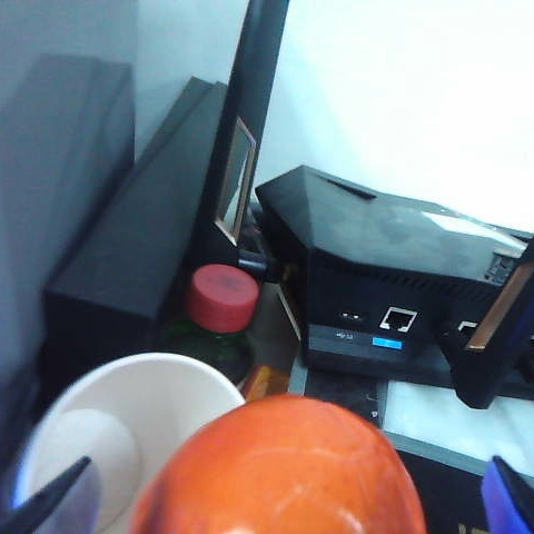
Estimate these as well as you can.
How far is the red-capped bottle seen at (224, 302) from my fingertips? My estimate: 12.0 cm.
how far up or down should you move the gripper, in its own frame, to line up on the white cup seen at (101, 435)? It's 4.9 cm down in the gripper's frame.
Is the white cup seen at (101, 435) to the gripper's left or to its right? I'm going with left.
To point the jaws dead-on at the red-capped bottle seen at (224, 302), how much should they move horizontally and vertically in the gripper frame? Move 4.1 cm left and 3.9 cm down.
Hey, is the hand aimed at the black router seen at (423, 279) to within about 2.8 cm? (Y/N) N.
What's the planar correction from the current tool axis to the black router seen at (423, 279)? You'd move 4.5 cm right and 5.0 cm down.
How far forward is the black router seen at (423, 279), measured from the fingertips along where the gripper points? It's 14.0 cm.
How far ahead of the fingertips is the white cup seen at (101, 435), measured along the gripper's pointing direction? The white cup seen at (101, 435): 4.6 cm.
